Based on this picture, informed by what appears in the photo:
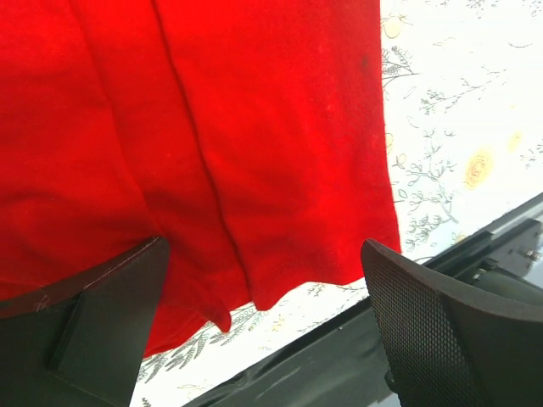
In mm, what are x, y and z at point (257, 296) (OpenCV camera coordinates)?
(-4, 49, 184)

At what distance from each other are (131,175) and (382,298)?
10.8cm

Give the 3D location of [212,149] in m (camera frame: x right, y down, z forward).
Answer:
(-0.023, -0.025, 0.144)

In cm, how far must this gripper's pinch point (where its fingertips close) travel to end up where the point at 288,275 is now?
4.7

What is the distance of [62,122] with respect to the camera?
11.5 cm

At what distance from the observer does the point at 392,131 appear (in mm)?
196

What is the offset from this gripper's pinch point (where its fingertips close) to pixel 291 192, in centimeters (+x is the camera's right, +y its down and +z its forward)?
(1.5, -2.5, 2.3)

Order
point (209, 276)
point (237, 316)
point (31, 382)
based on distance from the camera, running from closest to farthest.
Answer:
point (31, 382) < point (209, 276) < point (237, 316)

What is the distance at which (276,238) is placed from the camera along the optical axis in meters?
0.177

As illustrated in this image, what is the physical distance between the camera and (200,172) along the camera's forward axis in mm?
147

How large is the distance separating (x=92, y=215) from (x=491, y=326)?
0.132 m

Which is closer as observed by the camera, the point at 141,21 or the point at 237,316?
the point at 141,21

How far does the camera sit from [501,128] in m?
0.247

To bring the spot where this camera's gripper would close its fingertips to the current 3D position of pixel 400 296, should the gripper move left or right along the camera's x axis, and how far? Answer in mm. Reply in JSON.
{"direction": "right", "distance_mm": 45}

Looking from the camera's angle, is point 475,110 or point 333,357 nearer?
point 475,110

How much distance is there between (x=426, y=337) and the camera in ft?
0.293

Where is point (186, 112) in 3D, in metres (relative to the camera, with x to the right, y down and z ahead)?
(-0.032, -0.038, 0.135)

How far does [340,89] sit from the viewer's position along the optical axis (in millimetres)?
164

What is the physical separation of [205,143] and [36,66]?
2.48 inches

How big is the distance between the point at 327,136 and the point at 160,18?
93mm

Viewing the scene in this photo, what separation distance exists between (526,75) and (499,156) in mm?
59

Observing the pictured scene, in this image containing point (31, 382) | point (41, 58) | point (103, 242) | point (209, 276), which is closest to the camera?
point (31, 382)

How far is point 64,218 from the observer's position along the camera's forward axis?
0.126m

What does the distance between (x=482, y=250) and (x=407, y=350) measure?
0.836ft

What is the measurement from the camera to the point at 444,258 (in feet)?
0.904

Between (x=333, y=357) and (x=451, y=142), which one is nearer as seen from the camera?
(x=451, y=142)

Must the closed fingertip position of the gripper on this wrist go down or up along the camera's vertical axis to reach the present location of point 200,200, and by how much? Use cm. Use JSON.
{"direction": "up", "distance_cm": 2.1}
